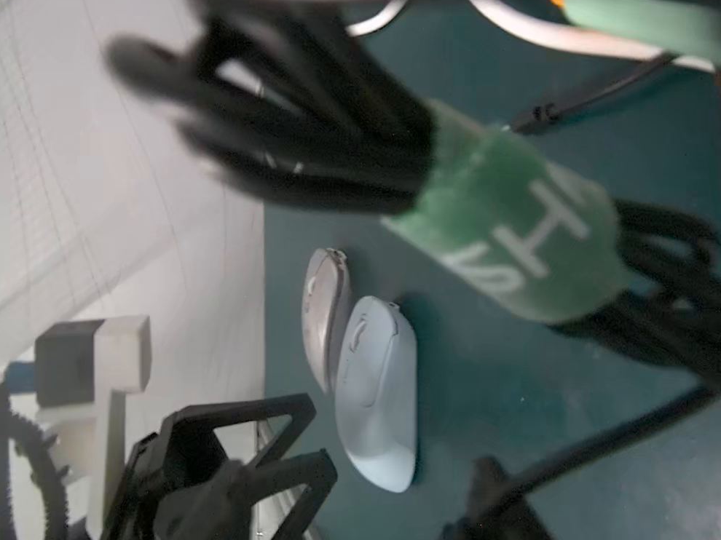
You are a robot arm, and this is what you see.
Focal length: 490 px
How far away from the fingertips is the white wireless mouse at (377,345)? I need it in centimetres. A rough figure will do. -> About 18 centimetres
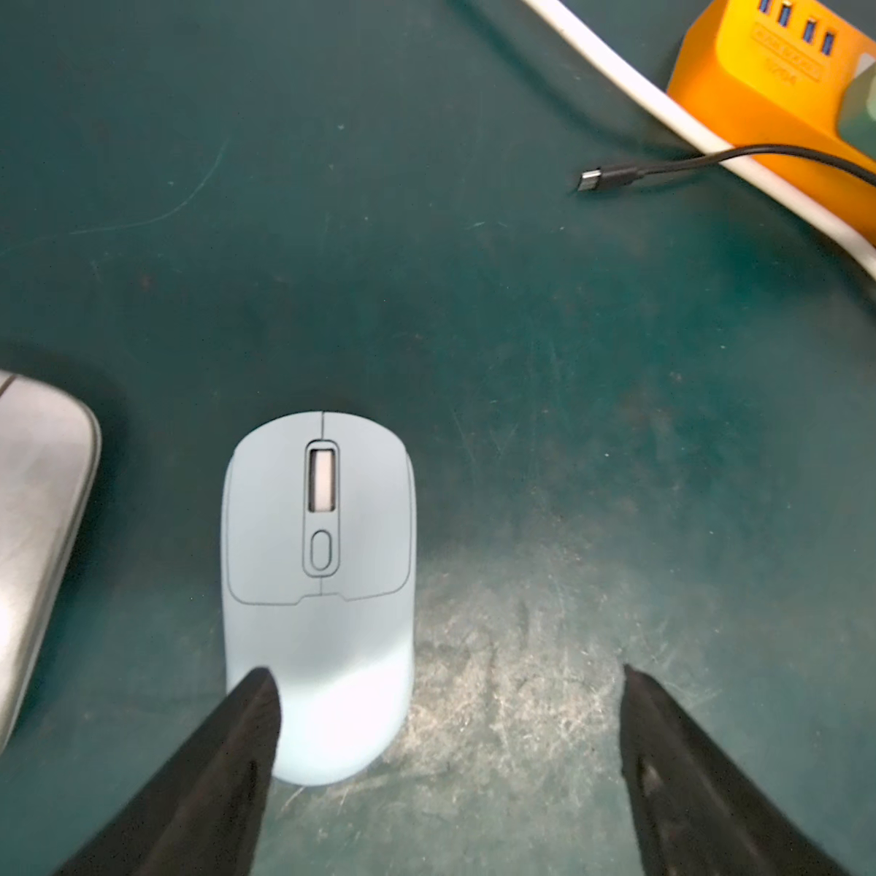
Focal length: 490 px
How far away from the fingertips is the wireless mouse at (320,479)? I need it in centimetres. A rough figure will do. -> About 7 centimetres
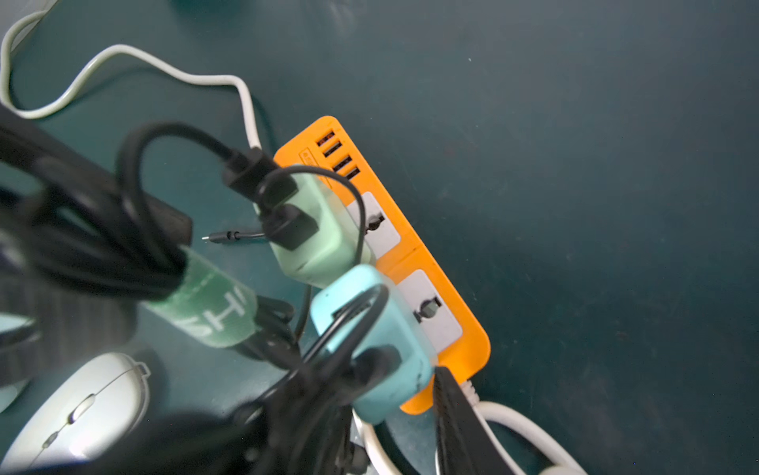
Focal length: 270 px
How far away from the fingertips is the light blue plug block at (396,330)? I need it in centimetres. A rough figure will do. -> About 2 centimetres
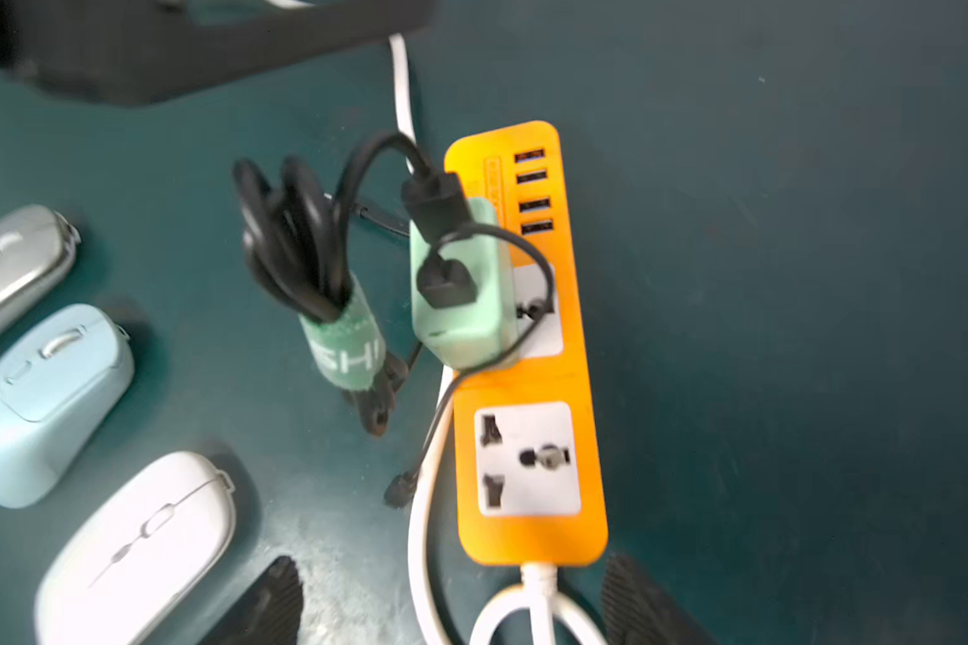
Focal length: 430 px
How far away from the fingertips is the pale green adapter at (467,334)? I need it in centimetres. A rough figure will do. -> About 6 centimetres
